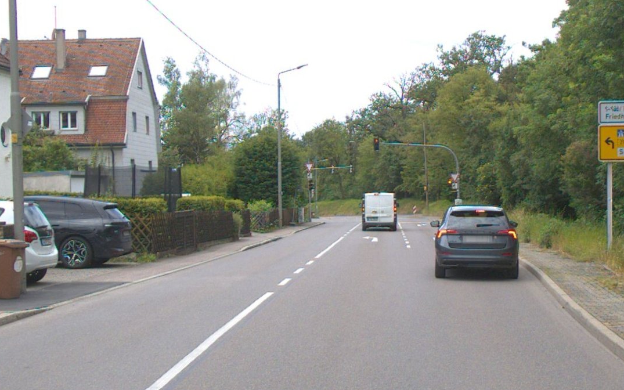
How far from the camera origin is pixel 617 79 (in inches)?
991

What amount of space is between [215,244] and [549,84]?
2311cm

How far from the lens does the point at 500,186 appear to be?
7310cm

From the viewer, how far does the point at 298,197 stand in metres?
63.1

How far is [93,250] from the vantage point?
2335 cm

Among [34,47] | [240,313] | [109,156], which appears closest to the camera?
[240,313]

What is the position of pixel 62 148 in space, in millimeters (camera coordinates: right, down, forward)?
(-13514, -2434, 51699)

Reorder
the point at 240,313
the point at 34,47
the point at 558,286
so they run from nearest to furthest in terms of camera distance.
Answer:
the point at 240,313 → the point at 558,286 → the point at 34,47

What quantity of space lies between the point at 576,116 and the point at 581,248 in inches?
198

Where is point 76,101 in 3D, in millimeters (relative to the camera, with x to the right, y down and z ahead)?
(-14936, -5630, 60462)

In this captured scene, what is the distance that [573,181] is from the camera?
141ft

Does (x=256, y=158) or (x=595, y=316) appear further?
(x=256, y=158)

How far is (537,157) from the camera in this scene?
5362cm

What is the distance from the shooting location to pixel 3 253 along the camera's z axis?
15423mm

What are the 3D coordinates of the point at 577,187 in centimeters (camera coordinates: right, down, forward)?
(1243, -33, 4320)

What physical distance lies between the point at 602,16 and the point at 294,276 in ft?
41.9

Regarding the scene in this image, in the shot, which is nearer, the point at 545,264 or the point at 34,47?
the point at 545,264

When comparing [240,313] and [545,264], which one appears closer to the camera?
[240,313]

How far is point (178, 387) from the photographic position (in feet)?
26.9

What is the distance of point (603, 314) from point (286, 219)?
153ft

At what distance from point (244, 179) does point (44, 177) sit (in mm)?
17208

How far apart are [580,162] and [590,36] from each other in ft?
54.9

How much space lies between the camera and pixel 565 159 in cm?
4348
